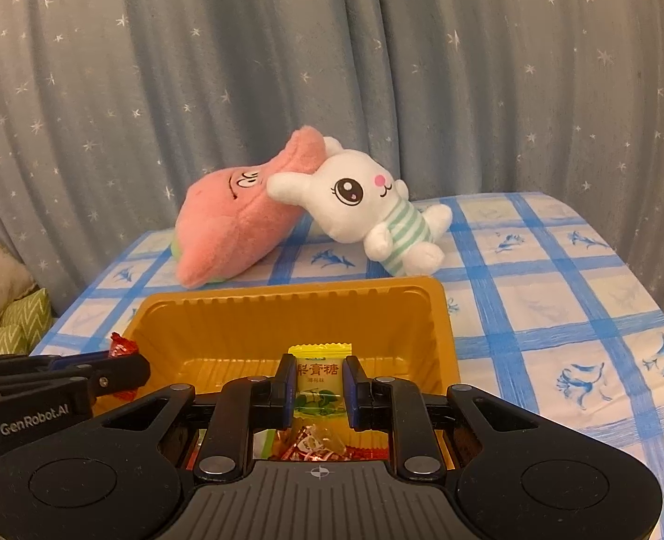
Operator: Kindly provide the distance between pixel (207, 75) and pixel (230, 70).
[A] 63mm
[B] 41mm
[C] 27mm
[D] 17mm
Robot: B
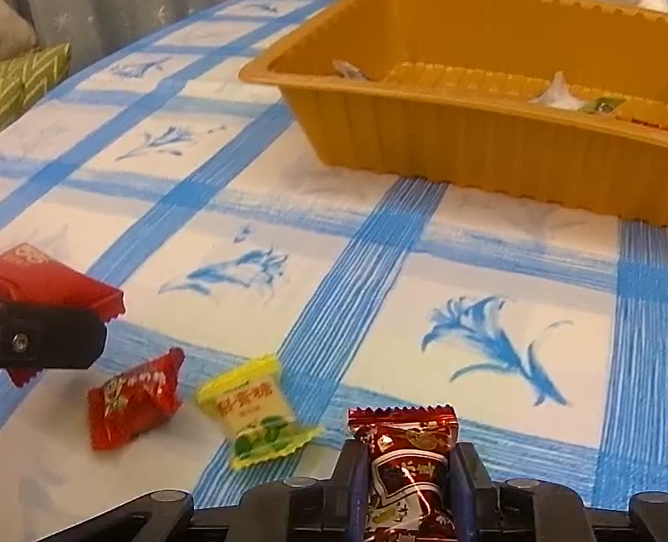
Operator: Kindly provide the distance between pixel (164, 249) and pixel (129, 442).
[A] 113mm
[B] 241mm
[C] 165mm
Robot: A
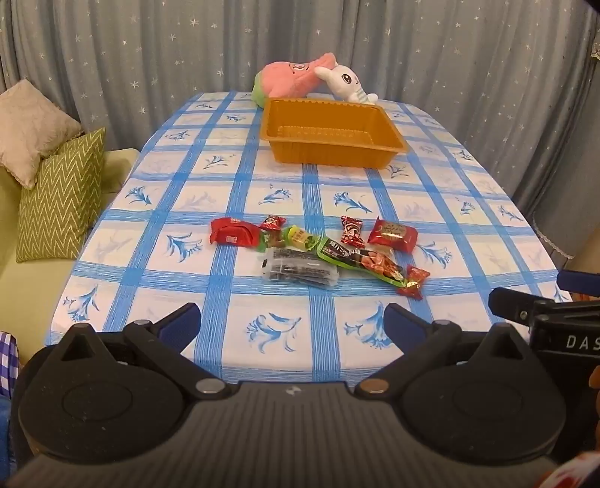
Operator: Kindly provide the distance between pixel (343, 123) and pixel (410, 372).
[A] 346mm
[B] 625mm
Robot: B
